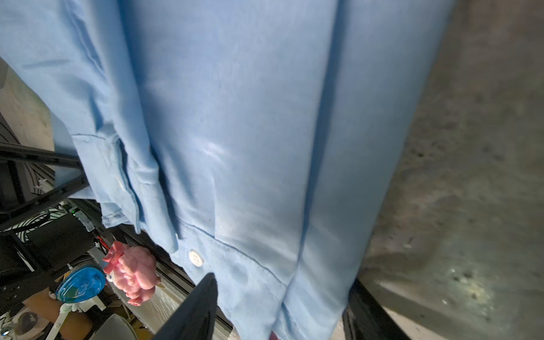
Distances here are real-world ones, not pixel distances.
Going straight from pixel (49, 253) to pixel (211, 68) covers 37.1 centimetres.
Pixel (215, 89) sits 6.7 centimetres from the camera.
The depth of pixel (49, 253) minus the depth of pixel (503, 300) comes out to 21.2 centimetres.
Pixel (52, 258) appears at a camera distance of 27.5 centimetres.
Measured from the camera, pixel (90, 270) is 55.7 centimetres away.
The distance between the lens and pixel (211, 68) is 6.4 centimetres.
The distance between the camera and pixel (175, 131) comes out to 8.7 centimetres.
